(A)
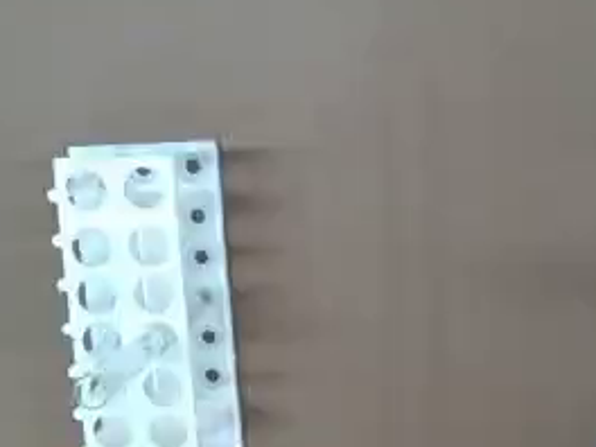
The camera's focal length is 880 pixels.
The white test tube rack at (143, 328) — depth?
50.7 centimeters.
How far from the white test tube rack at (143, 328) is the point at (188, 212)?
10.2 centimeters.
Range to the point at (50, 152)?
59.9 centimeters.
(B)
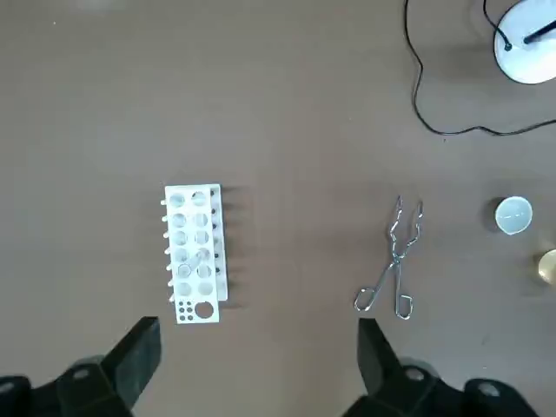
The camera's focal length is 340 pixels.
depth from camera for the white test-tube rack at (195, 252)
53.5 centimeters.
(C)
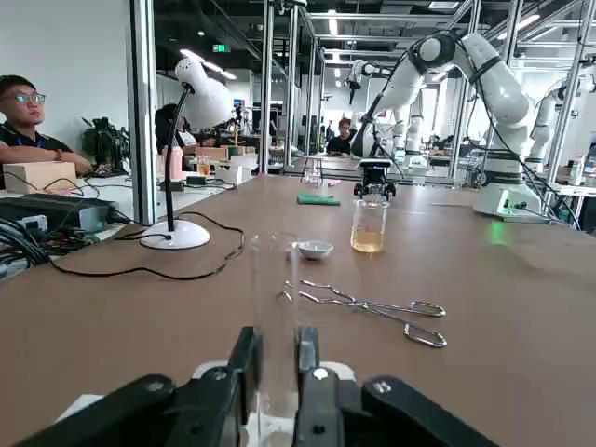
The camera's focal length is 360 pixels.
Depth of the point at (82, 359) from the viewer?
35.7 centimeters.
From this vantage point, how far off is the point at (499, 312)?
50.7 centimeters.
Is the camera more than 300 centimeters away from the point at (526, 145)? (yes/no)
No.
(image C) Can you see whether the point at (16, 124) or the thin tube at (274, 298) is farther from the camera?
The point at (16, 124).
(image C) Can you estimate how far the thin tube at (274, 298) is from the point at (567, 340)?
47.3 centimeters.
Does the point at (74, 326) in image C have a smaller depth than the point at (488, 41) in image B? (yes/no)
Yes.
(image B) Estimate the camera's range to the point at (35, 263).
63.7 centimeters.
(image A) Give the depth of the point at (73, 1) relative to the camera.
57.6 centimeters.
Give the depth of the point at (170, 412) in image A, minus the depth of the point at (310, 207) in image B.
-10.6 centimeters.
